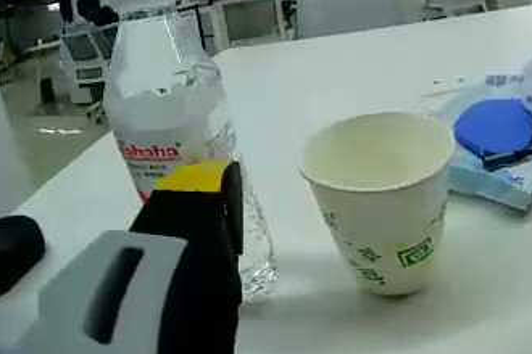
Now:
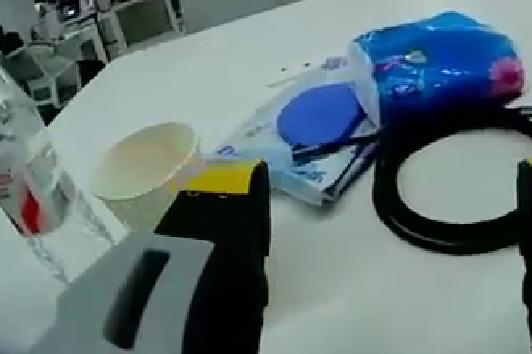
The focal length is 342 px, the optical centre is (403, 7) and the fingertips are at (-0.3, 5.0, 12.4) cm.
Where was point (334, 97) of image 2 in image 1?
[508, 110]
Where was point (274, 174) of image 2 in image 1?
[474, 178]
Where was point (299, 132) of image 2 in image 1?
[482, 140]
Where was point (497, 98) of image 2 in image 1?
out of view
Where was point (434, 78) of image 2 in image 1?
out of view
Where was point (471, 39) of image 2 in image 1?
out of view
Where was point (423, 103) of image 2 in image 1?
out of view
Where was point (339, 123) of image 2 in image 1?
[521, 134]
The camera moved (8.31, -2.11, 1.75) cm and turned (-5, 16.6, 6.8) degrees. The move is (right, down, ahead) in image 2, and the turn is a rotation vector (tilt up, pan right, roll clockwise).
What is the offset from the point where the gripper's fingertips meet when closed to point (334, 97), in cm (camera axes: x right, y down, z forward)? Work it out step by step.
Same point in image 1: (508, 110)
Lens distortion: too large to triangulate
Depth ≈ 31.6 cm
Right of the camera ≈ -6.6 cm
Down from the camera ≈ 8.6 cm
From the fingertips = (right, down, depth) − fingertips = (-6.6, 8.6, 31.6) − (-0.3, 5.0, 12.4) = (-6.3, 3.6, 19.2) cm
Is that point where the fingertips would close? no
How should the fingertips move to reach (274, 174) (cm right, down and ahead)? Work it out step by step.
Same point in image 1: (474, 178)
Lens distortion: too large to triangulate
Depth ≈ 19.9 cm
Right of the camera ≈ -8.6 cm
Down from the camera ≈ 11.2 cm
From the fingertips = (right, down, depth) − fingertips = (-8.6, 11.2, 19.9) − (-0.3, 5.0, 12.4) = (-8.3, 6.2, 7.5) cm
Is that point where the fingertips would close? no
